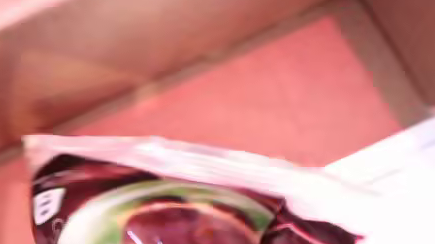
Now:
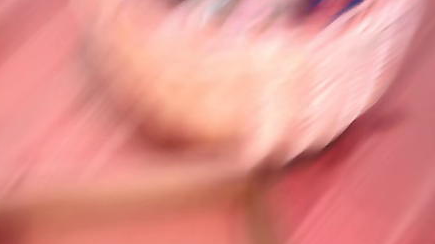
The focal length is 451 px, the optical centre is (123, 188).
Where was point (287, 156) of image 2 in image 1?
out of view
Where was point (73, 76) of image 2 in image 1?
out of view
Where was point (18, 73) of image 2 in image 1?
out of view
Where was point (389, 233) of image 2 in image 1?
out of view
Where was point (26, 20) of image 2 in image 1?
out of view
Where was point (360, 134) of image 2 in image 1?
out of view
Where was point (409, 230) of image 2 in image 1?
out of view
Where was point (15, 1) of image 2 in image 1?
out of view
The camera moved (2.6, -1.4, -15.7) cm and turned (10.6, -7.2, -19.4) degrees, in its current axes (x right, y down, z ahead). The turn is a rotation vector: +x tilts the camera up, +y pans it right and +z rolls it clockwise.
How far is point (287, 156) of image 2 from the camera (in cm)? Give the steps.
Same point in image 1: out of view, so can't triangulate
Estimated depth: about 30.3 cm
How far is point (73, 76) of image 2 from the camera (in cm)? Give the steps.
Same point in image 1: out of view, so can't triangulate
Estimated depth: about 38.9 cm
